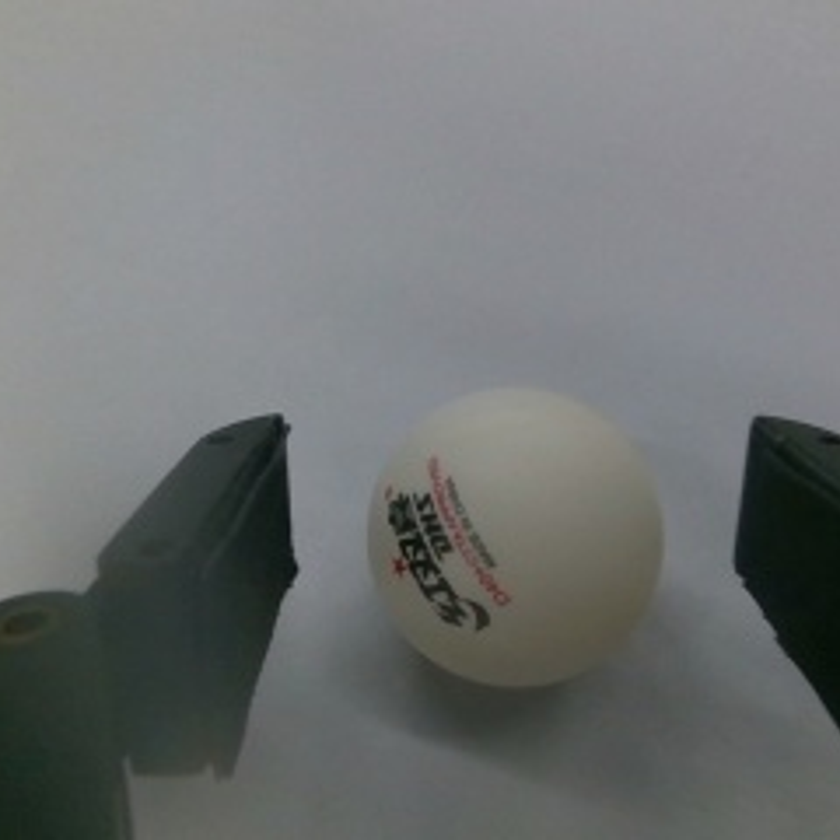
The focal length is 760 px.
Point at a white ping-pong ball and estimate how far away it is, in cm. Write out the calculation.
Pixel: (512, 533)
Opposite edges: (516, 390), (516, 687)
Size in the image = 687 − 390 = 297 px
True size ≈ 3.8 cm
Distance = focal length × true size ÷ size in the image = 760 × 3.8 ÷ 297 = 9.7 cm
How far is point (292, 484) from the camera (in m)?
0.13
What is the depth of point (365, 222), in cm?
17.3
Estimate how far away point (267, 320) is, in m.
0.15
